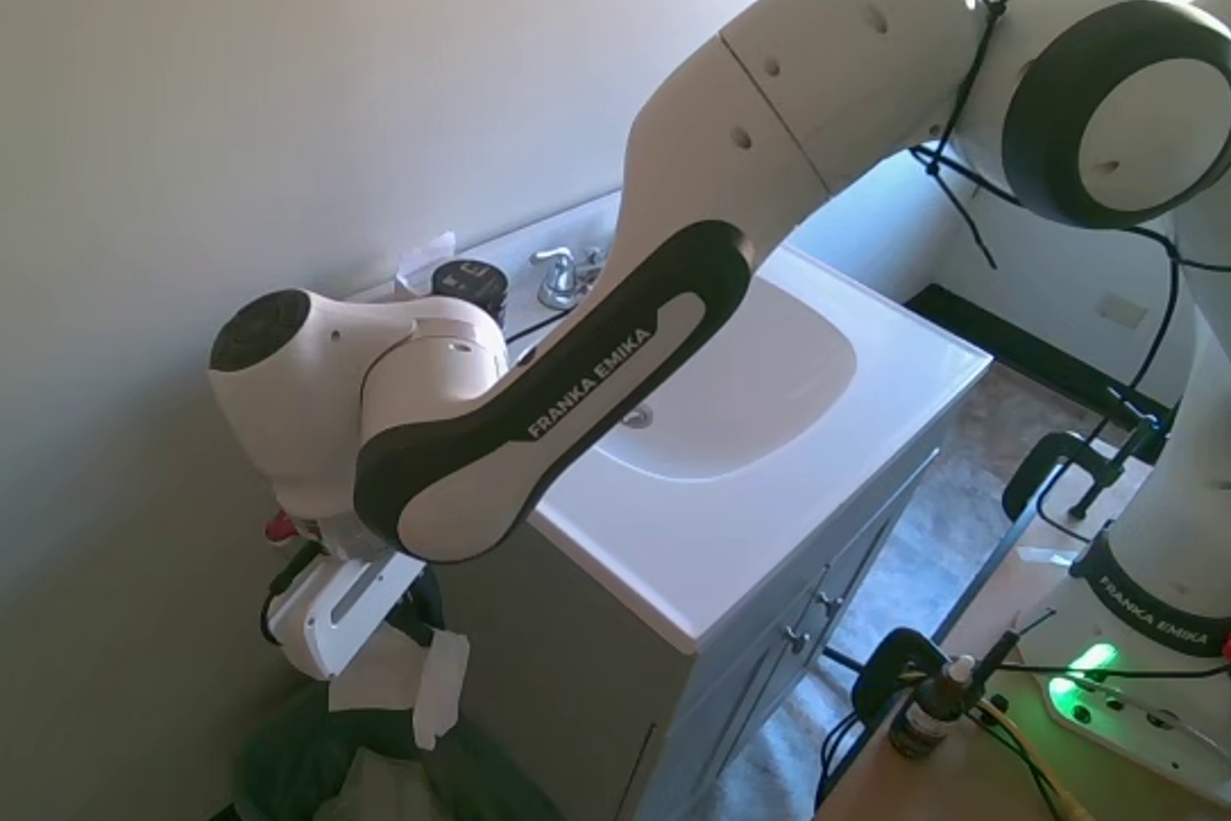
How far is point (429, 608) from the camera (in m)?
0.740
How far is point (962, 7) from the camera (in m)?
0.435
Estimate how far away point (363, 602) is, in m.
0.656
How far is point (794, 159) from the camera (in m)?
0.456
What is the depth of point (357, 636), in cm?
66.0
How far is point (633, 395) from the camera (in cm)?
48.2
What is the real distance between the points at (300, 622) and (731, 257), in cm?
37.3
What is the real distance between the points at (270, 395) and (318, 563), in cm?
15.3
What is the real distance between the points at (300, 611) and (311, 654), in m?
0.038
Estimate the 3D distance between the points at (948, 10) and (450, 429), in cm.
32.0
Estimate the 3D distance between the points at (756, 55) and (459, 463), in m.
0.256
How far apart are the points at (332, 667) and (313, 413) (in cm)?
21.1
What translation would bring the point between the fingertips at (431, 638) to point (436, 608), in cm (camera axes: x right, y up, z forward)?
0.7, 3.0, -2.5
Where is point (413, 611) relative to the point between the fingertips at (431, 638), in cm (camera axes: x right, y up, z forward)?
-0.7, 3.4, -5.0
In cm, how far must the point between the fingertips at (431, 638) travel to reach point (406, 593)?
8.2
